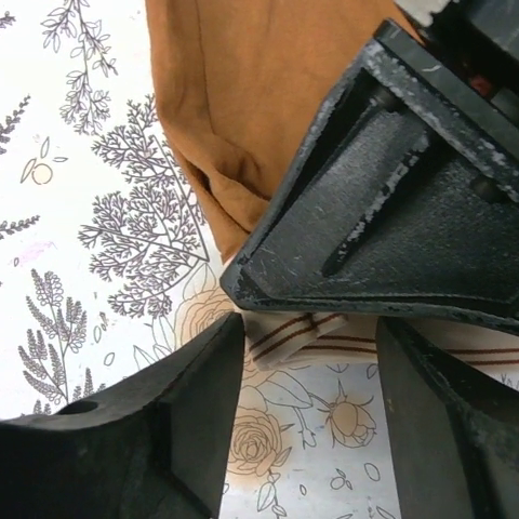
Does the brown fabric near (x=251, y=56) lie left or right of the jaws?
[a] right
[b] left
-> b
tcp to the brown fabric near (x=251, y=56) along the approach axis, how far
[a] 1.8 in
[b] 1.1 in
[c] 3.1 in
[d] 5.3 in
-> c
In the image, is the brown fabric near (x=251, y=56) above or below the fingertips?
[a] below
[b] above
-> b
